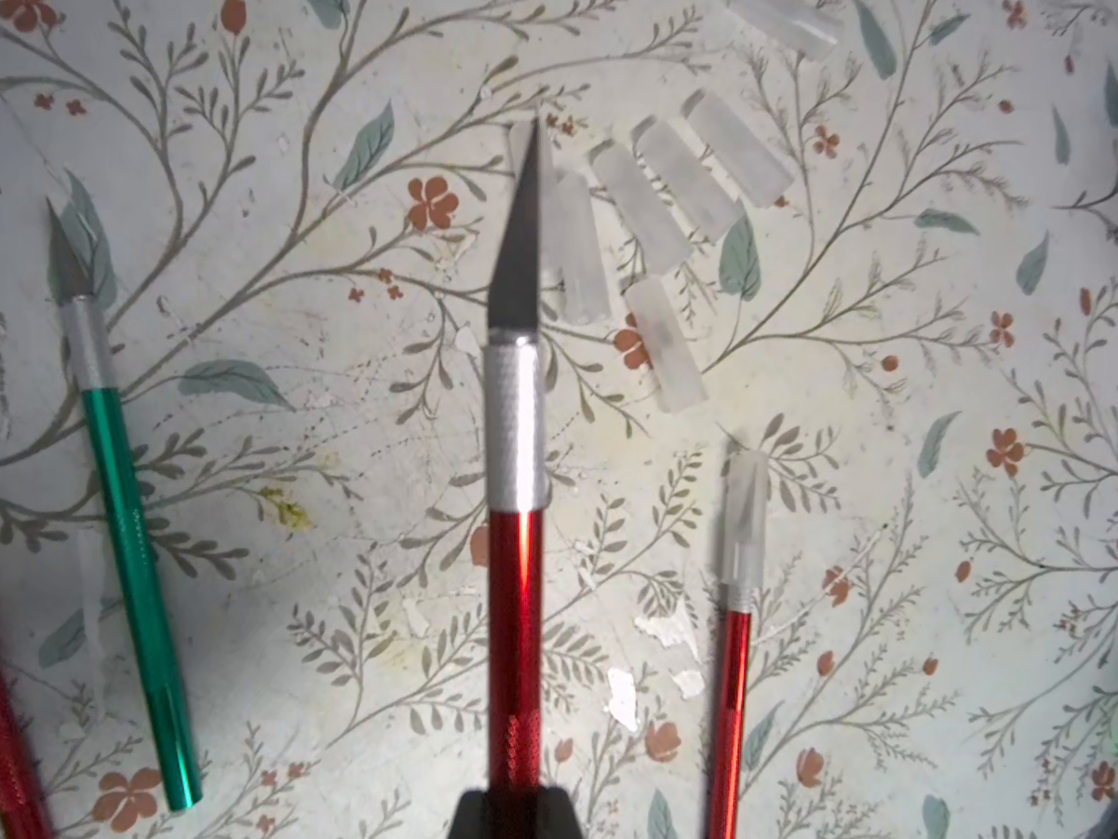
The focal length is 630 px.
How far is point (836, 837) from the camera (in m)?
0.208
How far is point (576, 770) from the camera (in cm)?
18.2
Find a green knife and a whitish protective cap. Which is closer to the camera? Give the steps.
Green knife: pixel (84, 328), depth ≈ 14.5 cm
Whitish protective cap: pixel (654, 319), depth ≈ 19.4 cm
Compare the depths: 14.5 < 19.4
Closer to the camera: green knife
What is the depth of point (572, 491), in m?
0.189
